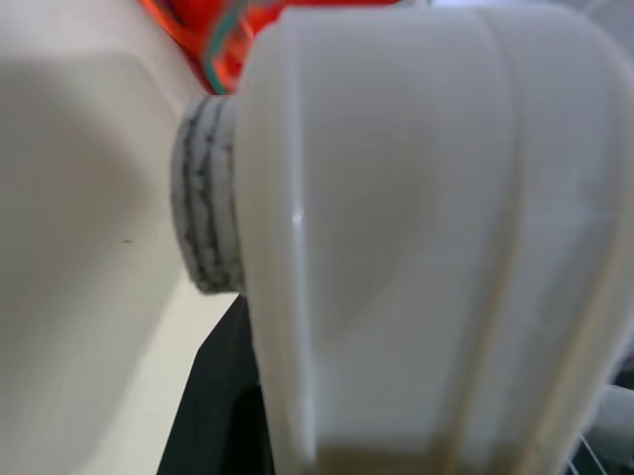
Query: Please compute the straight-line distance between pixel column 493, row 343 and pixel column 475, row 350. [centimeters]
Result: 0.3
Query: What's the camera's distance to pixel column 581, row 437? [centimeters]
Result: 6.5
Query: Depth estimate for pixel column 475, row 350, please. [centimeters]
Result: 6.1
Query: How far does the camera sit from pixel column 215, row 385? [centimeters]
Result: 6.3
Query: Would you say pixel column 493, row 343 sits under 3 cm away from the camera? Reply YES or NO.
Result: NO
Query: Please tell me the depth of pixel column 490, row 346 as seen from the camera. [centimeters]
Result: 6.1
